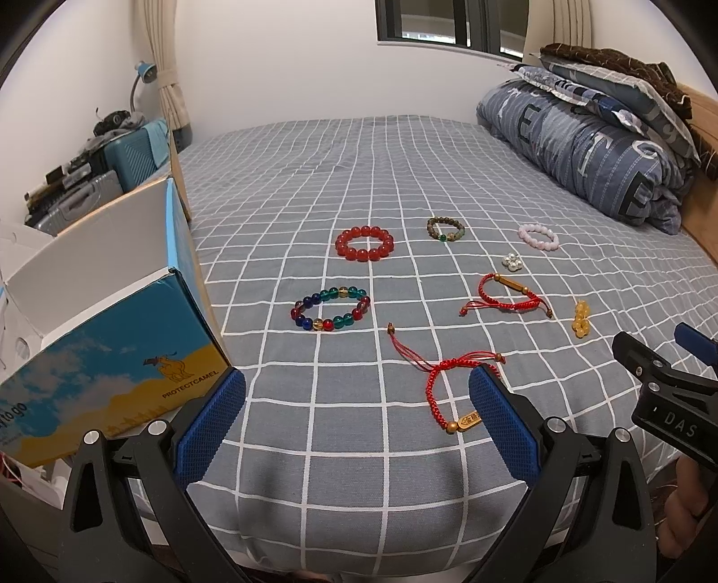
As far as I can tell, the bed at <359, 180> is 56.8 cm from the camera.
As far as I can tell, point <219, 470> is 14.2 cm from the camera.
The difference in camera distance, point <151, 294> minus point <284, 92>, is -84.5 cm.
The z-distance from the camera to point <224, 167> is 77.0 cm.
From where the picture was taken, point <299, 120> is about 104.7 cm away.
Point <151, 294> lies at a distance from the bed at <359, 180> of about 52.5 cm.
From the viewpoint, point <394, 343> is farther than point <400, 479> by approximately 8.2 cm.
